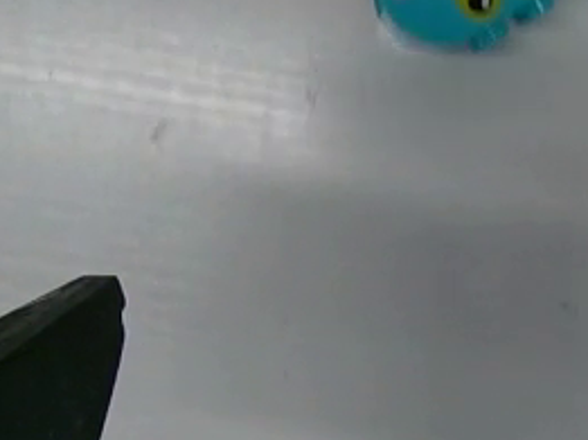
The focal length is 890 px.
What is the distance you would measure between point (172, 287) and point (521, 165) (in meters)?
0.119

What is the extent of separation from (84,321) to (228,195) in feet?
0.496

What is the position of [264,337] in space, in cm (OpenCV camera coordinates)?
(-0.9, 3.8, 29.1)

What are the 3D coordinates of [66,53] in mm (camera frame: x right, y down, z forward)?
(-71, -52, 286)

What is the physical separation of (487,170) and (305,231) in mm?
62

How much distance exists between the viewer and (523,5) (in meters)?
0.245

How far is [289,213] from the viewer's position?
11.26 inches

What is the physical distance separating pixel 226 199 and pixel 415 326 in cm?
7.3

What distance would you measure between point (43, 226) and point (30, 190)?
0.48 inches

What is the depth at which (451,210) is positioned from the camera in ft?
0.926

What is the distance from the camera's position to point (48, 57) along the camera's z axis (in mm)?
286

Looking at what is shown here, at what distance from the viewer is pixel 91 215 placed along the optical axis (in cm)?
29.1

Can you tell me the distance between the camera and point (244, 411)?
0.964ft

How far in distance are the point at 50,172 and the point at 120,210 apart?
2.5cm

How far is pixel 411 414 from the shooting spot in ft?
0.951

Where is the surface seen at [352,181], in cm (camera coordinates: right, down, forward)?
(1.9, -1.2, 28.4)

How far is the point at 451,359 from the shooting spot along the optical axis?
0.942ft

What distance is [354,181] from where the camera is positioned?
283mm
